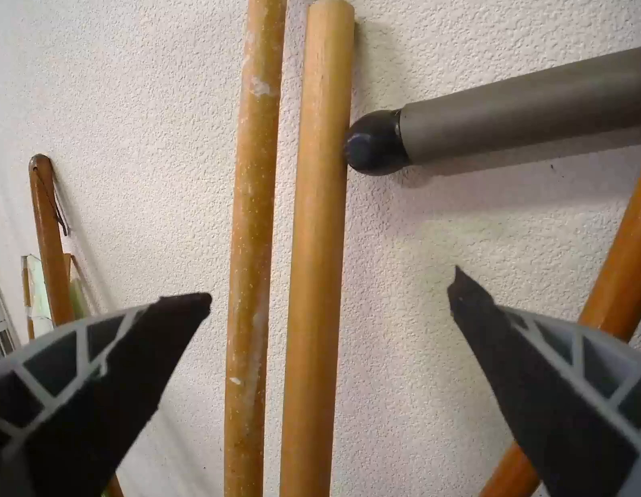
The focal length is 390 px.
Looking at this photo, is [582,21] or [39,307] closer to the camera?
[582,21]

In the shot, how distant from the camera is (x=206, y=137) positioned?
0.337m

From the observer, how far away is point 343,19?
0.681 ft

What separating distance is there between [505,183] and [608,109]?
76 mm

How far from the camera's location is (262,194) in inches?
8.57

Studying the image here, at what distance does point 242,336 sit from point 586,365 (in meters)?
0.179

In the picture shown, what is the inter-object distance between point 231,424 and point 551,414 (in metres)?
0.195

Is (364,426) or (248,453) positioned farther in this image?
(364,426)

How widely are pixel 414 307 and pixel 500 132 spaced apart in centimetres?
14.8

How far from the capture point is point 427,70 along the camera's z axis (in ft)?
0.710

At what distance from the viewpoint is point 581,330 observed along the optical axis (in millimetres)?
78

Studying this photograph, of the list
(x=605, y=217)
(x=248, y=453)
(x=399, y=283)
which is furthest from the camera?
(x=399, y=283)

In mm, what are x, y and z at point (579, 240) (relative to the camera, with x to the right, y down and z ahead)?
(144, -2, 206)

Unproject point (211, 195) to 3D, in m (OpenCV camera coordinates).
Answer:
(-0.102, -0.048, 0.360)

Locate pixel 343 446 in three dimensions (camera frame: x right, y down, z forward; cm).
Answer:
(2.1, 19.1, 38.3)

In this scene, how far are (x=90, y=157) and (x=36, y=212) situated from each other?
14.6 cm

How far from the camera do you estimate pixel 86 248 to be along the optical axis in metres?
0.551

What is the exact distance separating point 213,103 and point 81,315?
1.657ft

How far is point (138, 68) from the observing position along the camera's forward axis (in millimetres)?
357

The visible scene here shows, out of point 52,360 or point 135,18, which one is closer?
point 52,360

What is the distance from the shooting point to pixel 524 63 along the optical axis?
187 millimetres

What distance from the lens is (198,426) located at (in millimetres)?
538

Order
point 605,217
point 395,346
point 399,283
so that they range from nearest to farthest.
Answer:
point 605,217 → point 399,283 → point 395,346
